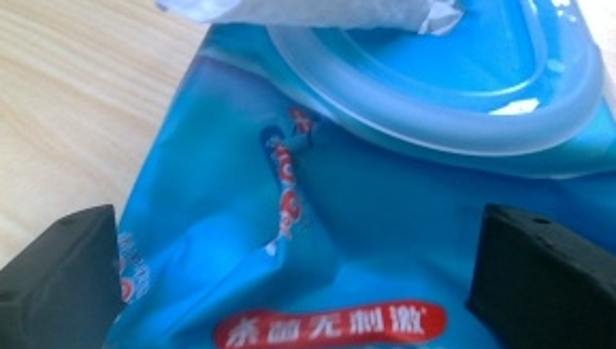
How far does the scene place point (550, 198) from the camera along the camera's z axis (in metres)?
0.10

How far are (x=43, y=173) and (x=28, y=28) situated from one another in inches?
3.70

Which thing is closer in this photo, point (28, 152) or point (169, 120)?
point (169, 120)

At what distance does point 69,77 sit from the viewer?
0.19 metres

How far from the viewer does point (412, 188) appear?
0.358 feet

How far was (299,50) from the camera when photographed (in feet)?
0.34

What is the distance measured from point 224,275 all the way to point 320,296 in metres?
0.02

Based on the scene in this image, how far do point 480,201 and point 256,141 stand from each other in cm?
4.9

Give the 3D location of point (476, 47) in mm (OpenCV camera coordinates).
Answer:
(39, -30, 117)

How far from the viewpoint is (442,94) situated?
106 millimetres

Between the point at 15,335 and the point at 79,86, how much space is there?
0.505 feet

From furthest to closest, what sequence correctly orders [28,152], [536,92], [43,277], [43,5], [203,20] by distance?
[43,5] > [28,152] > [536,92] > [203,20] > [43,277]

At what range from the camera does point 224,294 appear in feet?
0.27

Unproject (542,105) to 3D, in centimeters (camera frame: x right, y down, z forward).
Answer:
(4.9, -1.4, 10.5)

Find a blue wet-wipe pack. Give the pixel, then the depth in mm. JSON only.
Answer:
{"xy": [399, 298], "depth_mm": 104}

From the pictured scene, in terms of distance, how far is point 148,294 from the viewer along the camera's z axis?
84mm

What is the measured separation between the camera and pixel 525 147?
102 millimetres
